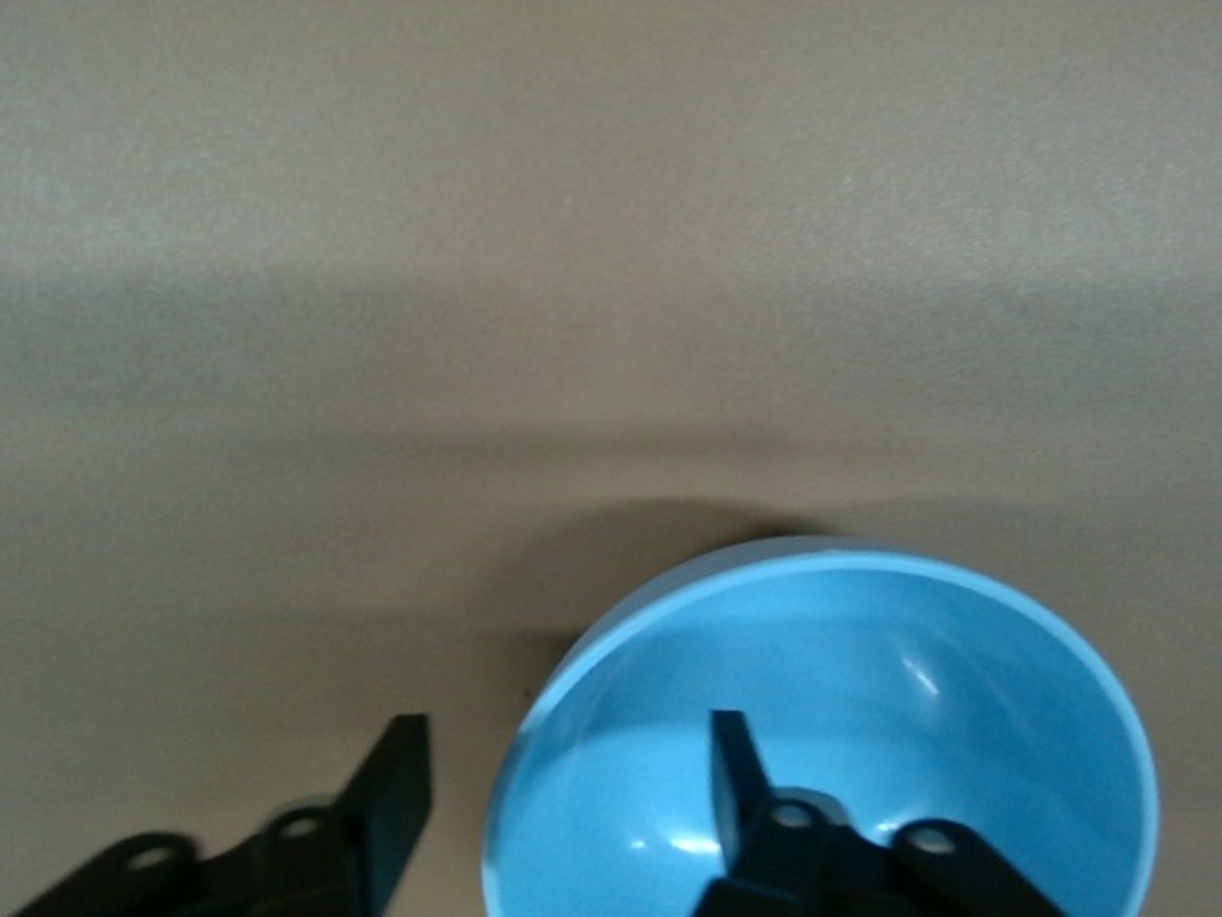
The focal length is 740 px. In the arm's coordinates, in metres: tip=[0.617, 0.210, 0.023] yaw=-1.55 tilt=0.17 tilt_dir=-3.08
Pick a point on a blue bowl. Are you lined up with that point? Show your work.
Blue bowl: pixel (905, 686)
Going straight down, the gripper lands at: (572, 720)
Gap right in the picture ≈ 0.085 m
Gap up in the picture ≈ -0.003 m
Picture right, in the arm's axes = (cos(yaw), sin(yaw)) = (cos(-1.55), sin(-1.55)) = (0.021, -1.000)
Picture up, in the arm's axes = (-sin(yaw), cos(yaw)) = (1.000, 0.021)
Move = gap right × picture right + gap up × picture up = 0.085 × (0.021, -1.000) + (-0.003) × (1.000, 0.021) = (-0.001, -0.085) m
New position = tip + move = (0.617, 0.210) + (-0.001, -0.085) = (0.616, 0.125) m
Distance to move = √((-0.001)² + (-0.085)²) = 0.085 m
Lined up (within 0.02 m)? 0.085 ≥ 0.02, so no
